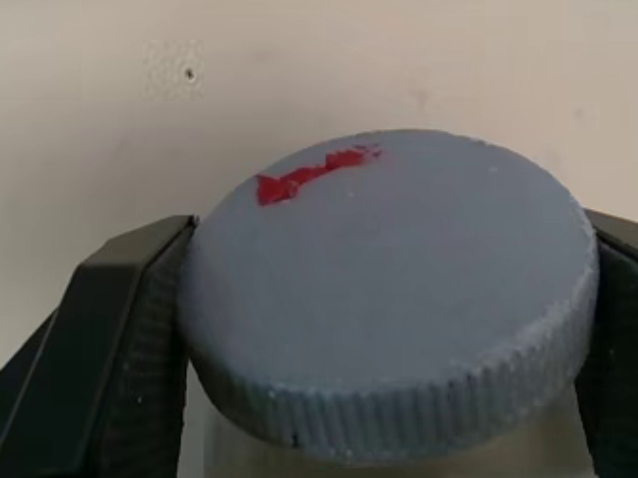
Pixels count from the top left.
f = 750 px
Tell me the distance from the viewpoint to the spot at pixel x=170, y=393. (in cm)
8.3 cm.

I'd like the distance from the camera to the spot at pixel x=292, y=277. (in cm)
8.2 cm.

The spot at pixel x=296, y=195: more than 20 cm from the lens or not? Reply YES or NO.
NO.

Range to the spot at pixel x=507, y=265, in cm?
7.8 cm.

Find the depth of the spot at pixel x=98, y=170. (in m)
0.139 m.

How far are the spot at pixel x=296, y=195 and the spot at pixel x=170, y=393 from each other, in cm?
2.8 cm.

